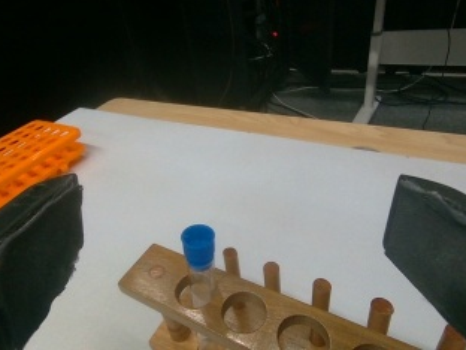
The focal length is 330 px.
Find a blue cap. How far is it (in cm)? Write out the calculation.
Pixel: (199, 235)
Opposite edges: (197, 225), (197, 269)
Span in pixels = 269 − 225 = 44 px
Real span ≈ 2.2 cm
Depth = focal length × real span ÷ span in pixels = 330 × 2.2 ÷ 44 = 16.5 cm
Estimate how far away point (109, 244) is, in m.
0.34
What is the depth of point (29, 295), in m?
0.07
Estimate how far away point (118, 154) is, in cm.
48.9
